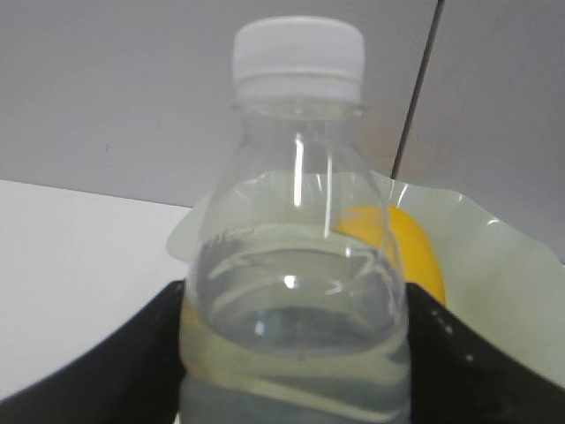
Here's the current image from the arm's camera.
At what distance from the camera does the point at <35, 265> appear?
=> 26.1 cm
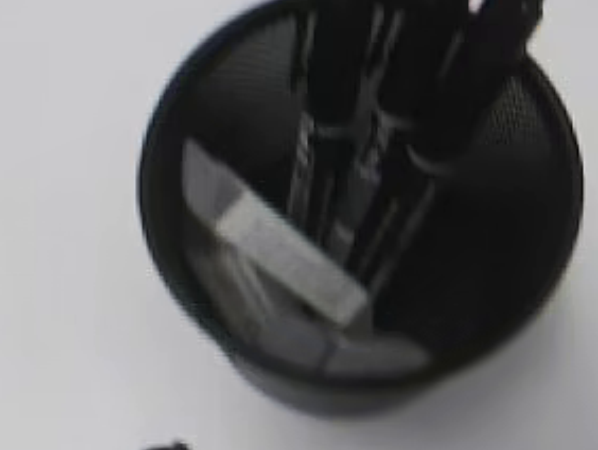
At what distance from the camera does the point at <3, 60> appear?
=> 30.3 cm
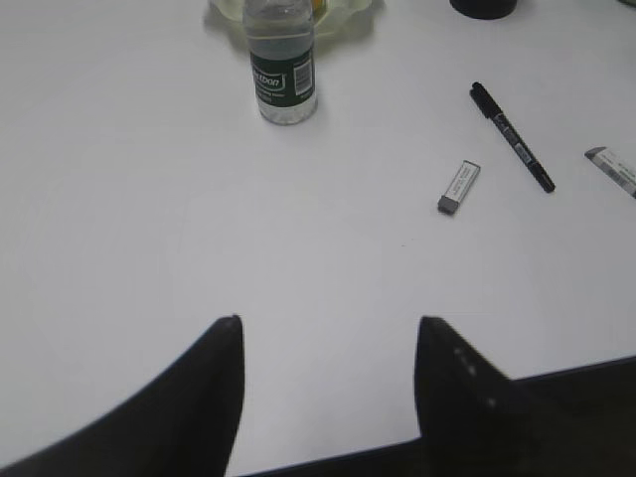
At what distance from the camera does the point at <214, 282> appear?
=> 38.1 cm
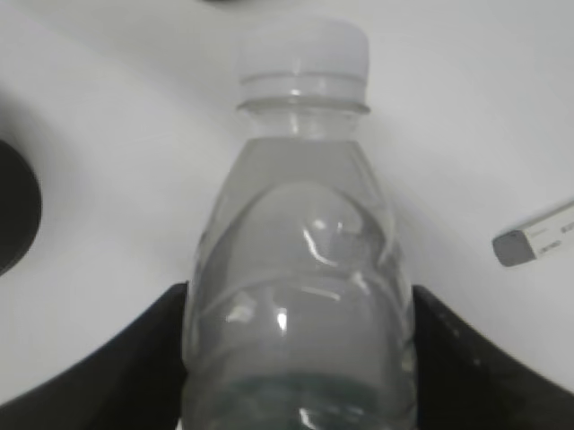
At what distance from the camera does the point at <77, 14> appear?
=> 22.6 cm
